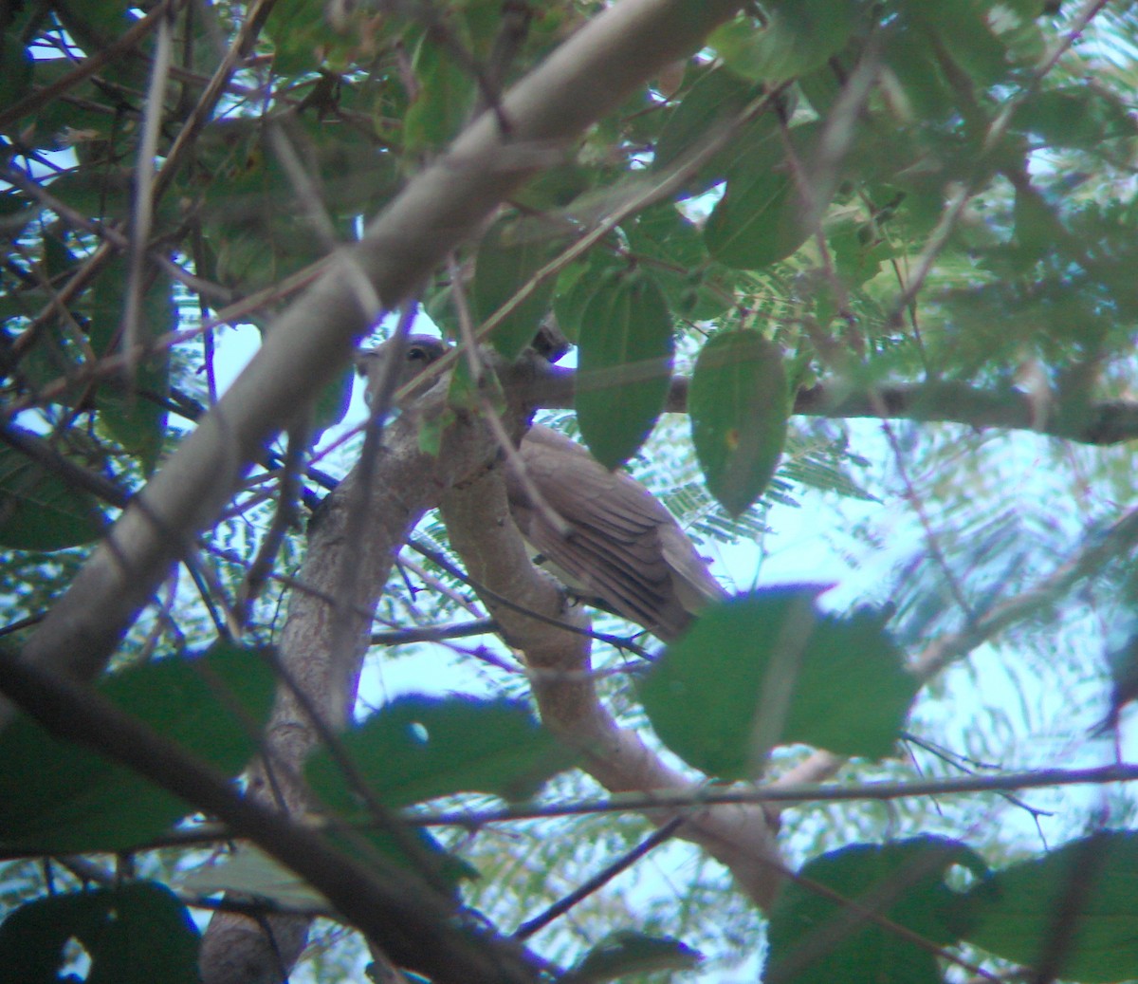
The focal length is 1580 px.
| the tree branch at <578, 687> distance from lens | 31 in |
